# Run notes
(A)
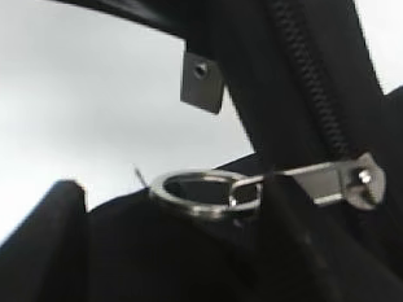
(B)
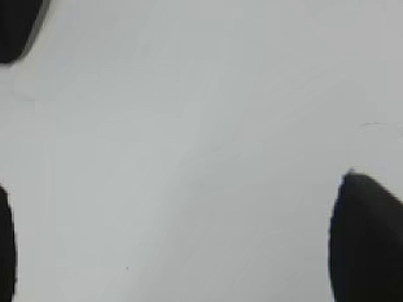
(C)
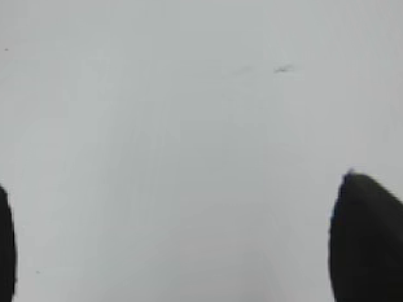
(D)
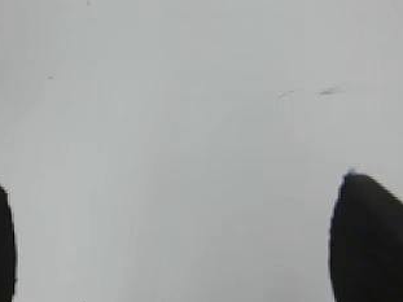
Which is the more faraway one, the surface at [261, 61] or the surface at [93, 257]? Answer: The surface at [261, 61].
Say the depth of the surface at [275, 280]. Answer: 32.6 cm.
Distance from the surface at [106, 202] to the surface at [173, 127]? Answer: 5.8 cm.
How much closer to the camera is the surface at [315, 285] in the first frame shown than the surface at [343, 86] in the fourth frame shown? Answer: 29.2 cm.
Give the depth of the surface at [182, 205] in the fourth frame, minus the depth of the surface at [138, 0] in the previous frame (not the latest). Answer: -5.4 cm.
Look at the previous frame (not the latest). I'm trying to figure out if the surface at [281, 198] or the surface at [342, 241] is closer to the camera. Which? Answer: The surface at [342, 241].
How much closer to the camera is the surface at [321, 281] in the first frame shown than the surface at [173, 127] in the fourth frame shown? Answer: 27.6 cm.
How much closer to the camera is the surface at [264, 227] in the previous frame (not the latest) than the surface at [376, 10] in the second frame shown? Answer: 7.3 cm.
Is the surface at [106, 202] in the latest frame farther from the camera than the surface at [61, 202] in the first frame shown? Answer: Yes.
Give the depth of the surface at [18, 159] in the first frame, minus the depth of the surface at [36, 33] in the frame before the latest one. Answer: -6.2 cm.
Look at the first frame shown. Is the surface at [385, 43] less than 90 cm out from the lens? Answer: Yes.
